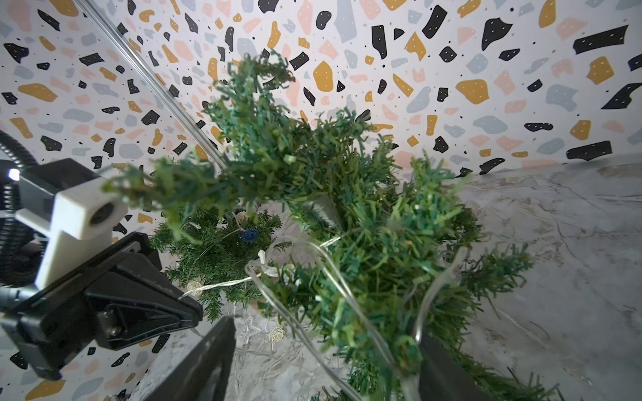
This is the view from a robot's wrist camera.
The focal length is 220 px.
Query: Work out how far the gripper fingertips are from the foliage at <212, 261>. Measure in cm. Roughly is fine.
Result: 41 cm
